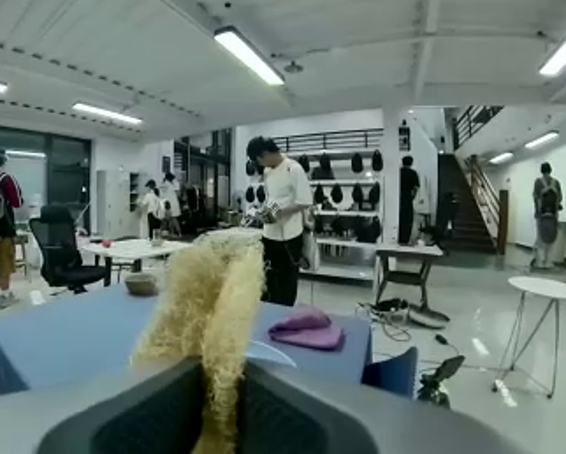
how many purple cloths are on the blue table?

There is one purple cloth on the blue table.

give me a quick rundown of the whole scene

A gripper is holding a yellowish, fibrous piece of material over a blue-covered table. Behind it is a bright, open workspace with white tables, shelves of dark items and a staircase on the right. Several people are standing around, including one in a white T-shirt near the middle looking down at something in his hands.

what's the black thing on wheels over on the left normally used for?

sitting at a desk

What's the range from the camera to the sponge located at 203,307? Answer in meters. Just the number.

0.11

